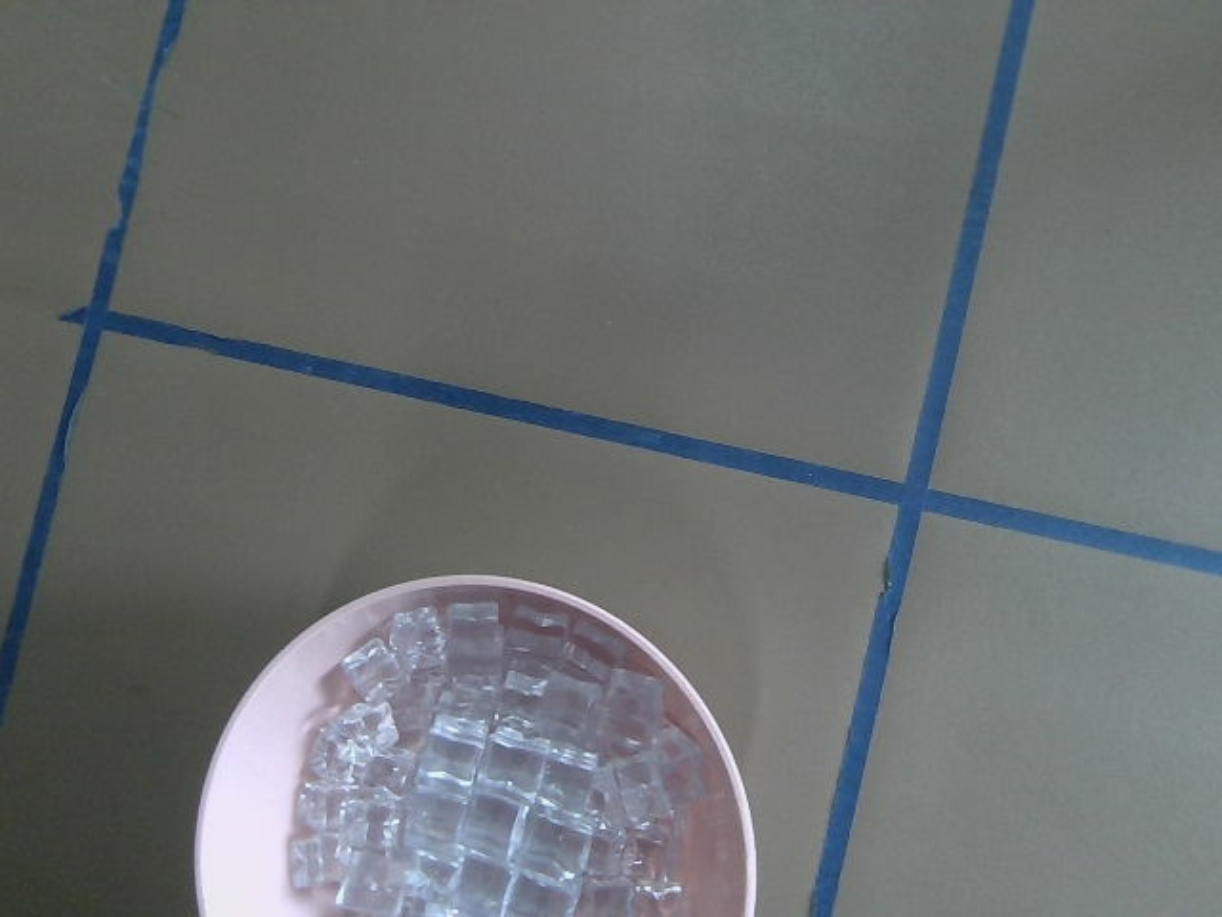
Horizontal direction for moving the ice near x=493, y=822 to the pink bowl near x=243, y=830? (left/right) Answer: left
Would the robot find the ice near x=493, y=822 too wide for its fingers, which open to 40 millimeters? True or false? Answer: false
